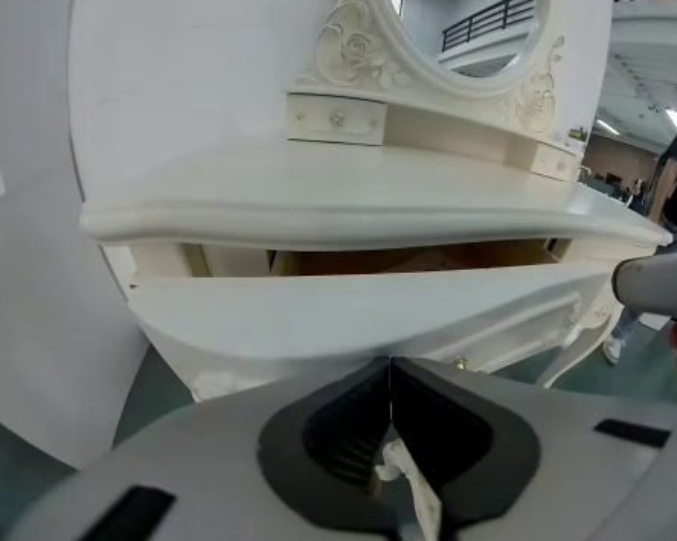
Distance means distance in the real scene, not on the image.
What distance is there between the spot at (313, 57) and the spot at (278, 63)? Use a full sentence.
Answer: The direct distance between the spot at (313, 57) and the spot at (278, 63) works out to 3.0 in.
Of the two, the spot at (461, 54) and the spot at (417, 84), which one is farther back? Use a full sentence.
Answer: Comparing the spot at (461, 54) with the spot at (417, 84), the object at greater depth is the spot at (461, 54).
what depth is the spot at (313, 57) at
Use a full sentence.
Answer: The z-distance from the camera to the spot at (313, 57) is 14.4 in.
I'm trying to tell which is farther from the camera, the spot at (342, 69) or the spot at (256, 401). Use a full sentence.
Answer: Of the pair the spot at (342, 69) and the spot at (256, 401), the one farther out is the spot at (342, 69).
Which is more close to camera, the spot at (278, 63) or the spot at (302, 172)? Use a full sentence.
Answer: Looking at the spot at (278, 63) and the spot at (302, 172), what sits nearer the lens is the spot at (302, 172).
